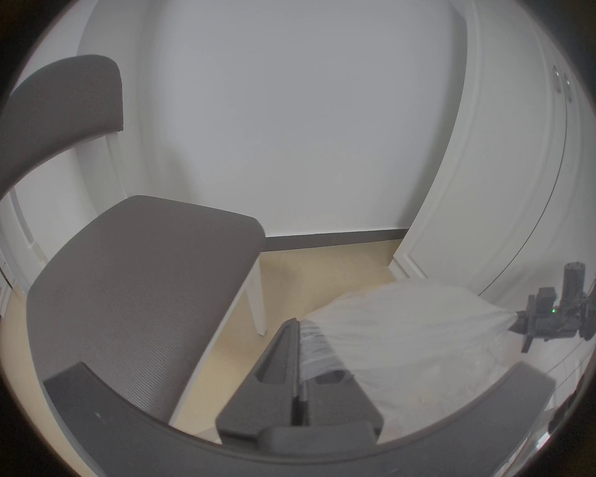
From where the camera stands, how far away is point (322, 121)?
47.6 centimetres

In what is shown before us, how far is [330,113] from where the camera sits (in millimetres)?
462

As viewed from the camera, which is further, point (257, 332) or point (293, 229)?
point (293, 229)

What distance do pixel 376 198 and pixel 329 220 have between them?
0.873 ft

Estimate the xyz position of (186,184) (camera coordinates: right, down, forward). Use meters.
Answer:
(-0.404, -0.200, 0.501)

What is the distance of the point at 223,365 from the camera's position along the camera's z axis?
15.34 inches

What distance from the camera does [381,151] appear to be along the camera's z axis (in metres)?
0.588

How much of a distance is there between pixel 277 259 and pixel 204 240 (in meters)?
0.594

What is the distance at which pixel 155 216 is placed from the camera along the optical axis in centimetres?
21.2

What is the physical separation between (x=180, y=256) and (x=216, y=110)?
48.4 centimetres

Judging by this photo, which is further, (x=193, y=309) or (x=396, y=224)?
(x=396, y=224)

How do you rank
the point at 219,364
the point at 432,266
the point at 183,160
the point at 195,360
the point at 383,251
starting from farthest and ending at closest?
the point at 383,251 > the point at 432,266 > the point at 183,160 > the point at 219,364 > the point at 195,360

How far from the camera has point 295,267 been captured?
0.747 meters

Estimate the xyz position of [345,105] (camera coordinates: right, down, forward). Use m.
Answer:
(0.171, -0.468, 0.448)

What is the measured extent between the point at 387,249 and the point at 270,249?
708 millimetres

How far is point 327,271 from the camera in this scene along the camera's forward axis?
74.5 cm

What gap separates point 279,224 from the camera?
0.720 meters

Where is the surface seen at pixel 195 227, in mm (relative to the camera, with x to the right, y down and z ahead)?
(-144, -17, 203)

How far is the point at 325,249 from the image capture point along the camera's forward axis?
86.4 centimetres

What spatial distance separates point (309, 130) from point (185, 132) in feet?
1.361

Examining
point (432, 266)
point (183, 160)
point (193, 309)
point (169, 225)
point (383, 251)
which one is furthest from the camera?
point (383, 251)

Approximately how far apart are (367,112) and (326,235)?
0.587 m
